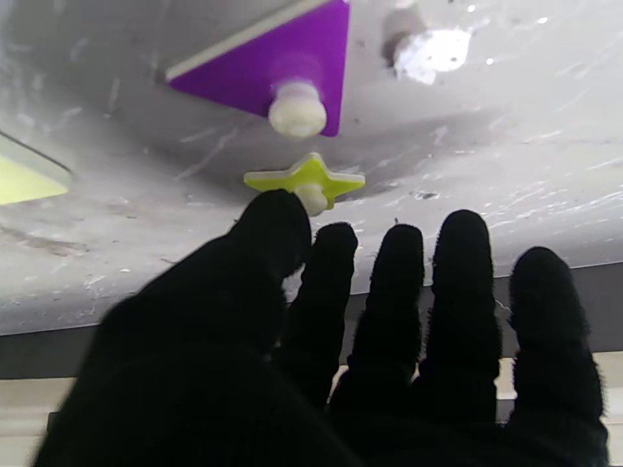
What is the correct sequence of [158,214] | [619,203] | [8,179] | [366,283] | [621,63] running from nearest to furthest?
[621,63] → [8,179] → [158,214] → [619,203] → [366,283]

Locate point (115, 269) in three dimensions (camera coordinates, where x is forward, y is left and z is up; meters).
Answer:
(0.241, 0.128, -0.023)

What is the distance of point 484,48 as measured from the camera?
80 mm

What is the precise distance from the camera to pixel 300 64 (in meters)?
0.079

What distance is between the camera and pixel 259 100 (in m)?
0.090

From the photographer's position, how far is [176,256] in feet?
0.722

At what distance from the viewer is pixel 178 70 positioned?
0.268 feet

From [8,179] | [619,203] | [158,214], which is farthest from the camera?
[619,203]

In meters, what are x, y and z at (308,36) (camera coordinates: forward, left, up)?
(0.072, 0.000, 0.041)

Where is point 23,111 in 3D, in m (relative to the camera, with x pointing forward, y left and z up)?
(0.094, 0.073, 0.031)

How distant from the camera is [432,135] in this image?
0.113 metres

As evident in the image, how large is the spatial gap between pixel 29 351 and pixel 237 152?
0.557 m

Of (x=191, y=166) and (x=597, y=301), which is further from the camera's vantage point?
(x=597, y=301)

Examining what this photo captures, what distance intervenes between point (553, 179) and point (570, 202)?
0.130ft

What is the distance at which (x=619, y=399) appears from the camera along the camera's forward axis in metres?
0.327

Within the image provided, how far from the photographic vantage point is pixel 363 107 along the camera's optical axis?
3.87 inches

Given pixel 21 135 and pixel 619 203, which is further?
pixel 619 203

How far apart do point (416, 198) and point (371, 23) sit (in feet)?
0.320

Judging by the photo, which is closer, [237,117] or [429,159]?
[237,117]

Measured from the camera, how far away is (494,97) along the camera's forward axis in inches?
3.82

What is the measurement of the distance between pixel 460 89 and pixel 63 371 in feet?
1.885

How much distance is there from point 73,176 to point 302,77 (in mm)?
92
